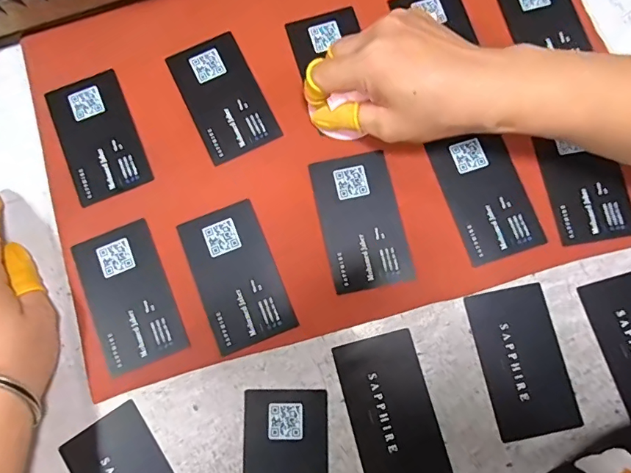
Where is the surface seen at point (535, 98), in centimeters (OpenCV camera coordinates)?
(11.4, -7.2, 24.4)

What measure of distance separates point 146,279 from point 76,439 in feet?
0.337

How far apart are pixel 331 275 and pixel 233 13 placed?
197 mm

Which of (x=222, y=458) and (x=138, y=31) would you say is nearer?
(x=222, y=458)

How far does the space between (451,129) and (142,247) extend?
0.199 meters

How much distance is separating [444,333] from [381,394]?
0.054 metres

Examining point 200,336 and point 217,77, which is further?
point 217,77

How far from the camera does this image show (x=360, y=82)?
0.842 ft

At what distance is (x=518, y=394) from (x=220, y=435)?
18.1 cm

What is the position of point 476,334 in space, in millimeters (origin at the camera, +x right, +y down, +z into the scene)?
(100, 61, 290)

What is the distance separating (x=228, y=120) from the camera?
1.010 feet

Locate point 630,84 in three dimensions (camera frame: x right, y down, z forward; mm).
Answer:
(156, -76, 234)

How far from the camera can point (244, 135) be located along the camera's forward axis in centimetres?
30.6

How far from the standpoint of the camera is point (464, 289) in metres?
0.290

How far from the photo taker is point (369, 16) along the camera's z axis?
32.6 centimetres

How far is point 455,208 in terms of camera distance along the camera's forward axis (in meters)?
0.296

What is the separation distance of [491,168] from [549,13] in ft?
0.407

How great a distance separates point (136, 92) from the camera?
1.020 ft

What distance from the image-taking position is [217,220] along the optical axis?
0.966 ft

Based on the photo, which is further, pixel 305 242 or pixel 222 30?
pixel 222 30

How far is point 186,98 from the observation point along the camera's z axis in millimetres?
310
